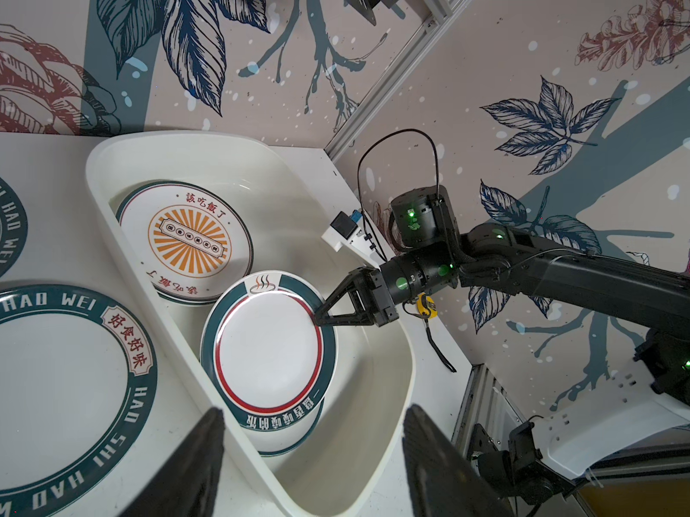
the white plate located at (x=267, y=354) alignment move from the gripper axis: 5.8 cm left, then 19.1 cm down
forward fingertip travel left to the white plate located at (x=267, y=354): 21.8 cm
